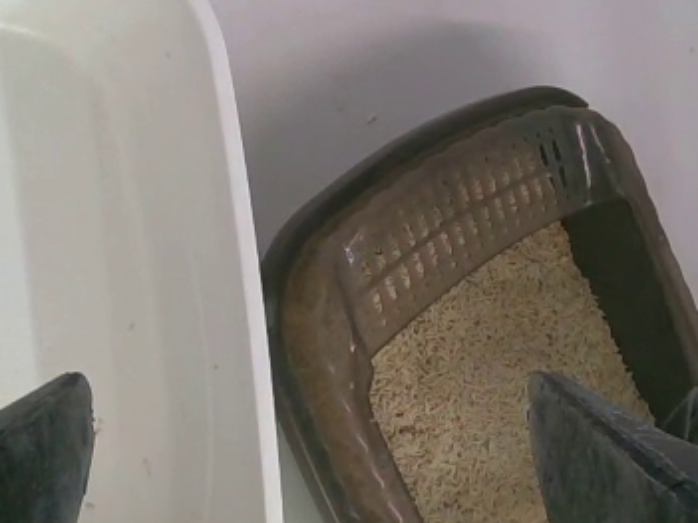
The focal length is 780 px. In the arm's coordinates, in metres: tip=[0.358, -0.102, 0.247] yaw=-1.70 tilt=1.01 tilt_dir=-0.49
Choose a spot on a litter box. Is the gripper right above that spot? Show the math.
Litter box: pixel (527, 160)
Going straight down, the gripper lands at: (61, 355)
Error right in the image: about 0.217 m
Error up in the image: about 0.097 m
Image right, in the arm's axes = (cos(yaw), sin(yaw)) = (cos(-1.70), sin(-1.70)) = (-0.129, -0.992)
Image up, in the arm's axes = (-sin(yaw), cos(yaw)) = (0.992, -0.129)
Move = error right * image right + error up * image up = 0.217 * (-0.129, -0.992) + 0.097 * (0.992, -0.129) = (0.068, -0.228) m
New position = tip + move = (0.358, -0.102) + (0.068, -0.228) = (0.426, -0.330) m
Length of the move = sqrt(0.068^2 + (-0.228)^2) = 0.238 m
Lined up (within 0.02 m)? 0.238 >= 0.02, so no
